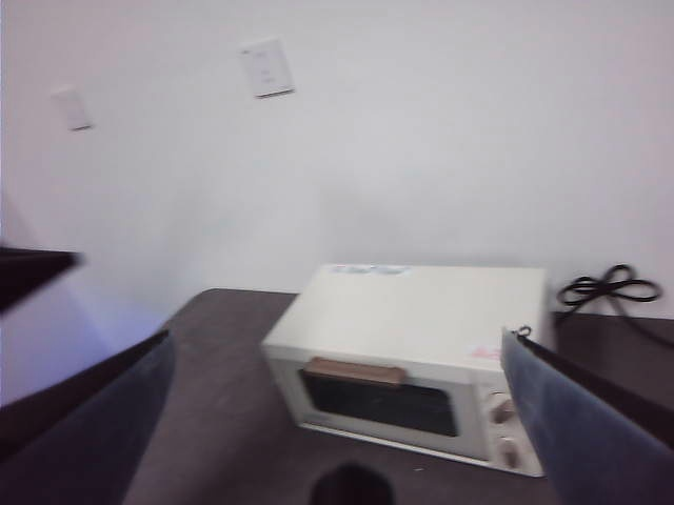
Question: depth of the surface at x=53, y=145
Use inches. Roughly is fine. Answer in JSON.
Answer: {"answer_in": 48}

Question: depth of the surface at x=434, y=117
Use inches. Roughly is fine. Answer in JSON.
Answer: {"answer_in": 31}

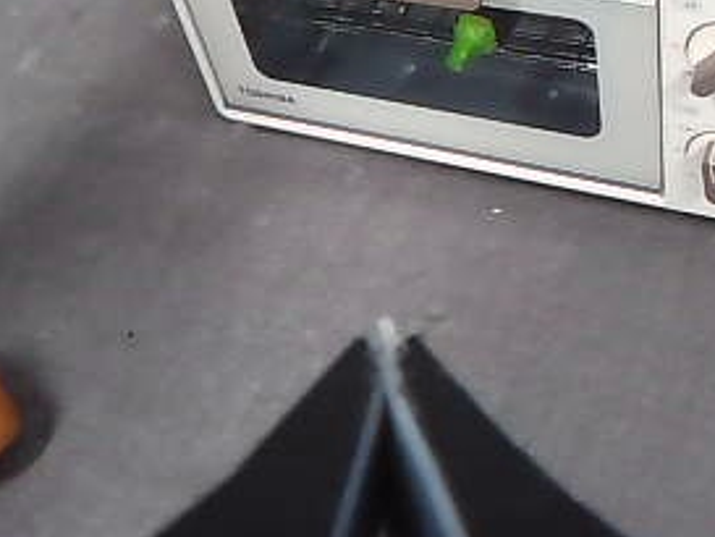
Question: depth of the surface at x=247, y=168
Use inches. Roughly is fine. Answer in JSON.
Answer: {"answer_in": 31}

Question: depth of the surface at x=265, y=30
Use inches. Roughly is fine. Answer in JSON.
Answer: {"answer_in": 27}

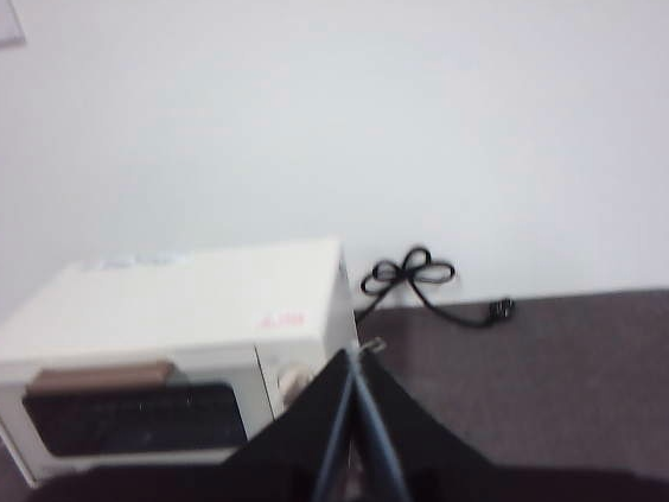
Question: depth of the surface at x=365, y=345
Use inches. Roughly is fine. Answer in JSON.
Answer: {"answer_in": 30}

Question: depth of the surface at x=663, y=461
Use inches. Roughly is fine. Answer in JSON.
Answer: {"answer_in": 21}

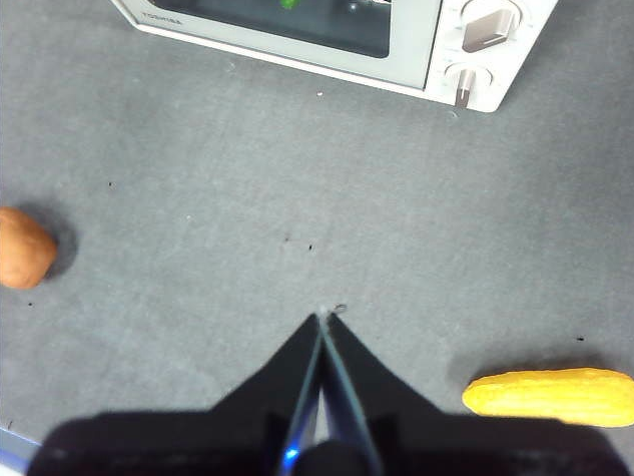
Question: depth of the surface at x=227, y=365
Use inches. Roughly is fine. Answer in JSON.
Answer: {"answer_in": 17}

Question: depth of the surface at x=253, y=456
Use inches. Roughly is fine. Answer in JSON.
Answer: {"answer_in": 2}

